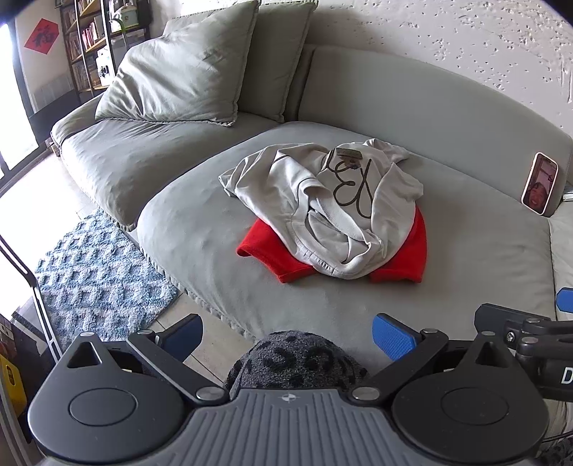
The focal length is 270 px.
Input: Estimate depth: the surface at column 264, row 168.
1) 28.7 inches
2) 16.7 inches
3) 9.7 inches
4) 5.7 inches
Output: 2
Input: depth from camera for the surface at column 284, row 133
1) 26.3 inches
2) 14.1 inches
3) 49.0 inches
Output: 1
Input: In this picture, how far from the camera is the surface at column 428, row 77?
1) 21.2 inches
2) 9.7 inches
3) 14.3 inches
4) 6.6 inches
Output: 1
